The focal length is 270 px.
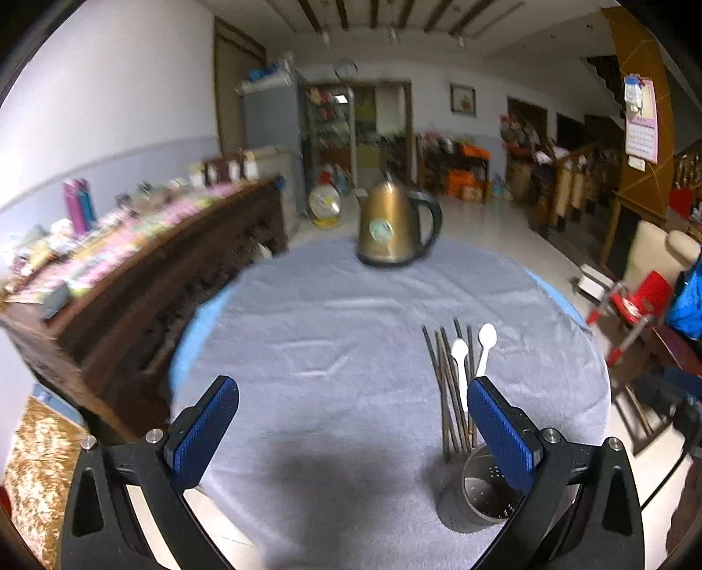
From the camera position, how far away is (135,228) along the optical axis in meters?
0.48

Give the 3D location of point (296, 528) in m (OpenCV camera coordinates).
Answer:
(-0.057, 0.243, 0.207)

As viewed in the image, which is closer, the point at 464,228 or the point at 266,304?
the point at 266,304

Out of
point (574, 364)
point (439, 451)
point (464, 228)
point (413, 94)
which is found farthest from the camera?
point (413, 94)

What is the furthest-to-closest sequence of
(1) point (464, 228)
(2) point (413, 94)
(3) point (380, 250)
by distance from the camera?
(2) point (413, 94) → (1) point (464, 228) → (3) point (380, 250)

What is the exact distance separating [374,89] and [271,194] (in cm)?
437.3

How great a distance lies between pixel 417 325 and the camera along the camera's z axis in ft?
1.58

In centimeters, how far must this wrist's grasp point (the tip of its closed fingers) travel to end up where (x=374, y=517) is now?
21.6

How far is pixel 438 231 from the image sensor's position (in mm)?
629

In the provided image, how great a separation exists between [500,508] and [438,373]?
22.7 cm

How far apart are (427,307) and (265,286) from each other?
1.208 feet

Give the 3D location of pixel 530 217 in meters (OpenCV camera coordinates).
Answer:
(2.475, -1.146, 2.965)

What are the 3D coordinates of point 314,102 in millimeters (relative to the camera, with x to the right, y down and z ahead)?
(-622, -3428, 3699)

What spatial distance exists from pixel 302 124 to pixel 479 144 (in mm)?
3194

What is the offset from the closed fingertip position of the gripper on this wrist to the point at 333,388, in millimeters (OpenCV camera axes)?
(-24, 91, 242)

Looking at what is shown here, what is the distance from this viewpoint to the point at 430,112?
3.62m

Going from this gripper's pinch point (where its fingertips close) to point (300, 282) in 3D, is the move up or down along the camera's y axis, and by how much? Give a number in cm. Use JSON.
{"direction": "up", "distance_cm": 7.9}

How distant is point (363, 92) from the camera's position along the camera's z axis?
3714 mm

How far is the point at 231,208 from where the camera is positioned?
25.33 inches

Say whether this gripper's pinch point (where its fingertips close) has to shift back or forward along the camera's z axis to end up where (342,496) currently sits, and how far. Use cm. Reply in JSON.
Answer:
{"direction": "forward", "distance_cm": 11.1}

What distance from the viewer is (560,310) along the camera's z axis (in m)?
0.48

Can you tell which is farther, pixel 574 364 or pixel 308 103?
pixel 308 103

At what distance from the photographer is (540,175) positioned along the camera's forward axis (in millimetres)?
2266

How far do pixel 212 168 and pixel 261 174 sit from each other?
415 mm

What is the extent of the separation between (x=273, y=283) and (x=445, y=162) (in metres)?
4.12

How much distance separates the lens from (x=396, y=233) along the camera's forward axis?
61.7cm
